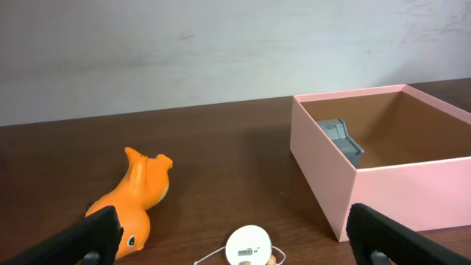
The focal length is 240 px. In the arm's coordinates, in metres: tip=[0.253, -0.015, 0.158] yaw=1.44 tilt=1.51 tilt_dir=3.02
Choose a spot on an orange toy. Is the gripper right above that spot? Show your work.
Orange toy: at (140, 191)
Where the gripper would land: below the picture
Gap right in the picture: about -0.119 m
Gap up in the picture: about 0.142 m
Picture right, in the arm's axes = (cos(yaw), sin(yaw)) = (cos(1.44), sin(1.44)) = (0.130, 0.991)
Picture up, in the arm's axes = (-sin(yaw), cos(yaw)) = (-0.991, 0.130)
Move = gap right * picture right + gap up * picture up = -0.119 * (0.130, 0.991) + 0.142 * (-0.991, 0.130) = (-0.156, -0.099) m
Target = tip + move = (0.253, -0.015) + (-0.156, -0.099) = (0.097, -0.114) m
Distance to move = sqrt((-0.156)^2 + (-0.099)^2) = 0.185 m
Lined up (within 0.02 m)? 0.185 >= 0.02, so no
